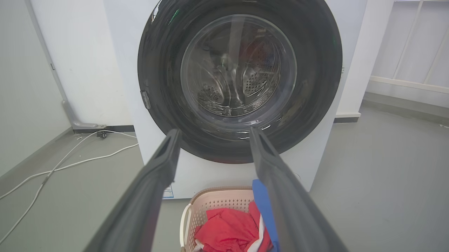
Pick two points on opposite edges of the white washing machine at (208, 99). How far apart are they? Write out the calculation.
Physical size ≈ 59.7 cm
Edges: (127, 99), (339, 99)
Size in the image = 339 − 127 = 212 px
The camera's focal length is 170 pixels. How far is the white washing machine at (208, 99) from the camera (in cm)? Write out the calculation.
Distance from the camera = focal length × physical size ÷ size in the image = 170 × 59.7 ÷ 212 = 47.9 cm
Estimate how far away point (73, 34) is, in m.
0.88
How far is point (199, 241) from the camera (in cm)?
47.6
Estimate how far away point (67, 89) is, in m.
1.01
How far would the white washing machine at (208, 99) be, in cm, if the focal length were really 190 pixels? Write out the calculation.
Distance from the camera = focal length × physical size ÷ size in the image = 190 × 59.7 ÷ 212 = 53.5 cm
